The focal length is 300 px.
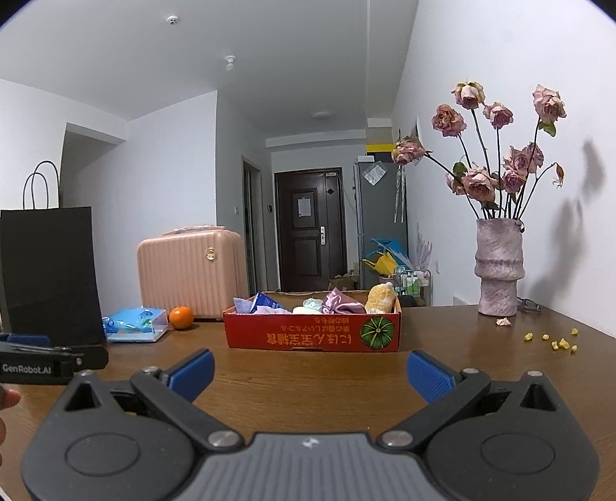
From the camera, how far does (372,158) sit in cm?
322.1

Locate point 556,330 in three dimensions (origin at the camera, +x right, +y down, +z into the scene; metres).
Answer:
(0.540, 0.154, 0.456)

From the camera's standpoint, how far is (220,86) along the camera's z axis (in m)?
2.870

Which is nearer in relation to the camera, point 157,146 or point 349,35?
point 349,35

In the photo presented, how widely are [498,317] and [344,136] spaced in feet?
14.931

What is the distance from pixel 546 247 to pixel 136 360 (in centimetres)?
107.1

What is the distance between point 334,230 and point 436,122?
4.557 metres

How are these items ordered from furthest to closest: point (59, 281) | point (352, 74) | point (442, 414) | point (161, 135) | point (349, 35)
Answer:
1. point (161, 135)
2. point (352, 74)
3. point (349, 35)
4. point (59, 281)
5. point (442, 414)

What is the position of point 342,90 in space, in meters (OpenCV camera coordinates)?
(0.403, -1.960, 3.221)

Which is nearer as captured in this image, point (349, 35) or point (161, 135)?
point (349, 35)

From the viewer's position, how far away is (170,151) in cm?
306.1

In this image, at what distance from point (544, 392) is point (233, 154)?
3.828 metres

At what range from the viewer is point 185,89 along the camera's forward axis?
279.6cm

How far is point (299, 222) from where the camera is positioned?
5.206 meters

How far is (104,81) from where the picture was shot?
2.146m

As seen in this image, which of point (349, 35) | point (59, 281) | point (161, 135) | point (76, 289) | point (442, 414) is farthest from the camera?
point (161, 135)

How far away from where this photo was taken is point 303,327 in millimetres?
509

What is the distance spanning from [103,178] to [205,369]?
4277mm

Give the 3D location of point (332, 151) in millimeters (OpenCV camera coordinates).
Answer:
(425, -1751, 5013)

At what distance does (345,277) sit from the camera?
4.644m

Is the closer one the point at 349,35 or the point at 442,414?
the point at 442,414

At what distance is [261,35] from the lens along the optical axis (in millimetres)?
2072

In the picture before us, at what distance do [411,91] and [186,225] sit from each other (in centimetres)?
263.8
